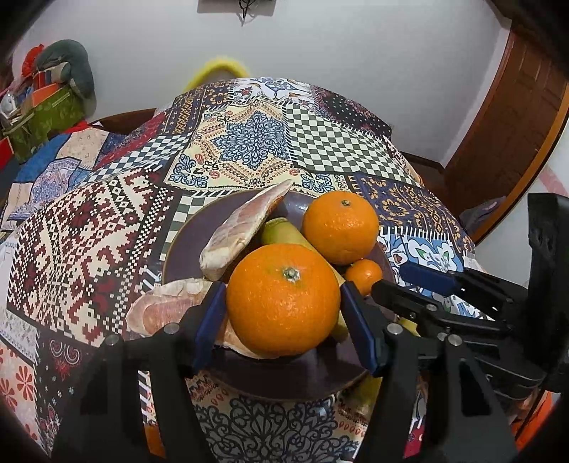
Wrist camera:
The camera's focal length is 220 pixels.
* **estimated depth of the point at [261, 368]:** 12.2 centimeters.
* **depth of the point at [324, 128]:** 38.0 centimeters.
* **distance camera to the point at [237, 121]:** 34.8 centimeters.
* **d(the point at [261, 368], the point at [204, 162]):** 26.4 centimeters.
